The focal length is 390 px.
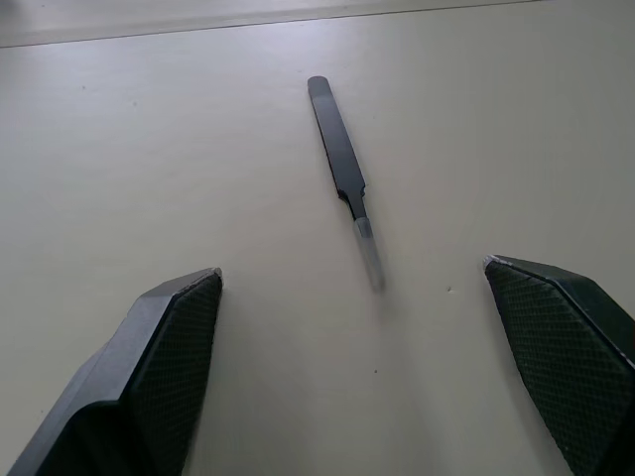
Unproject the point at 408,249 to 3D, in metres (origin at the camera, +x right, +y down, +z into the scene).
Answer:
(0.025, 0.004, 0.109)

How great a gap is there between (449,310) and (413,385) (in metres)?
0.02

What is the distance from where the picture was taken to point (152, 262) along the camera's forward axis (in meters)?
0.11

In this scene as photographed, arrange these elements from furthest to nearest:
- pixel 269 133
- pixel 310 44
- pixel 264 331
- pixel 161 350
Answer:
pixel 310 44 > pixel 269 133 > pixel 264 331 > pixel 161 350

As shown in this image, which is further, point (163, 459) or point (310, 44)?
point (310, 44)

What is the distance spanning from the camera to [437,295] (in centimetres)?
10.1

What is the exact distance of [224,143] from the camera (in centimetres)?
13.8

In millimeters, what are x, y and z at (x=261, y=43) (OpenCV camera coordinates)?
(-26, -89, 180)

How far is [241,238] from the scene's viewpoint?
4.45 inches

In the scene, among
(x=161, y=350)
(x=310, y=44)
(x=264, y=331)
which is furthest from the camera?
(x=310, y=44)

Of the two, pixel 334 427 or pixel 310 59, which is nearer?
pixel 334 427

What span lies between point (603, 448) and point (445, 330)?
0.04 m

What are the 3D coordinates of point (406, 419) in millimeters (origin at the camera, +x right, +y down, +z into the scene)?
(19, 40, 85)

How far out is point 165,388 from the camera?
6.6 cm

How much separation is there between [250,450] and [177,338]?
0.100 ft

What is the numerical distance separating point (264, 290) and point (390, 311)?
3.3cm

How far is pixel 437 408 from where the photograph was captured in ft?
0.28

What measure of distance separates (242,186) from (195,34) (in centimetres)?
10.6

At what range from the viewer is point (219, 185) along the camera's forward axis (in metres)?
0.12

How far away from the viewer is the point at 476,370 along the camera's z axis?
0.298 ft

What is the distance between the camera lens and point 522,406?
86 millimetres

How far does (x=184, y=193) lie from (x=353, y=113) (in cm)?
6.9

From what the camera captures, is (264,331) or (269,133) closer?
(264,331)
